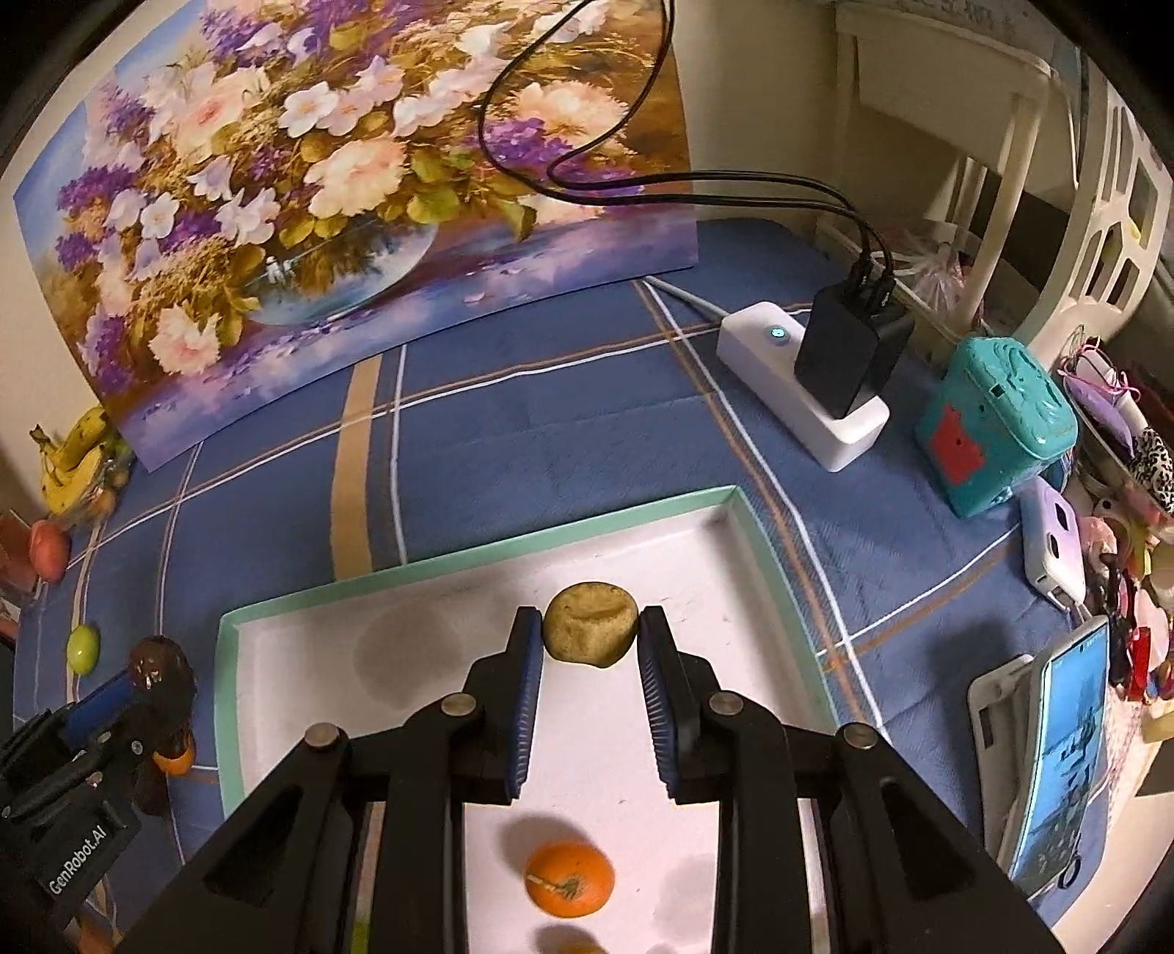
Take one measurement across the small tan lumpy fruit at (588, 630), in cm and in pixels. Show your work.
Physical size ≈ 2.3 cm
Endpoints: (583, 665), (597, 581)
Apparent size = √((597 − 583)² + (665 − 581)²) = 85 px
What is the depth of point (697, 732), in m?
0.072
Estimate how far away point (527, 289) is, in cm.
31.7
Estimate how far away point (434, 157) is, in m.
0.226
